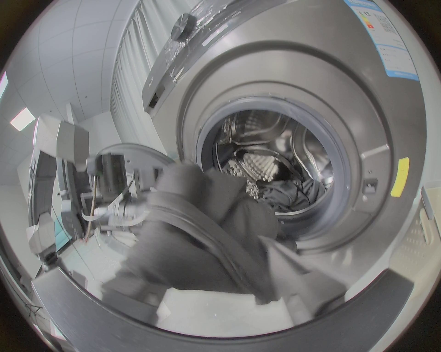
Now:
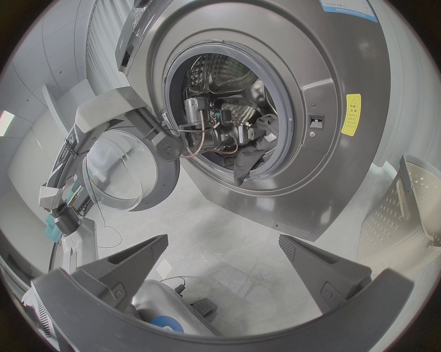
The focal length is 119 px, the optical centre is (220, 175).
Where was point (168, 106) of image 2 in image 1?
[199, 158]
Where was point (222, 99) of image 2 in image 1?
[245, 149]
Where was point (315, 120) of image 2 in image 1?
[369, 185]
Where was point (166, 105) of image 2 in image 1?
[196, 157]
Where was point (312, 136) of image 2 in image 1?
[365, 200]
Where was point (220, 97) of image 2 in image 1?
[243, 147]
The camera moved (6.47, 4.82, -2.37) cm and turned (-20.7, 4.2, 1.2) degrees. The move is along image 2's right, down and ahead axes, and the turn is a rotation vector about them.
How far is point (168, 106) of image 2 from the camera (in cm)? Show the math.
Same point in image 1: (199, 158)
Lens distortion: too large to triangulate
Depth by eye ≈ 28.0 cm
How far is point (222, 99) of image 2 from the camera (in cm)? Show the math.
Same point in image 1: (245, 149)
Lens distortion: too large to triangulate
Depth by eye ≈ 50.0 cm
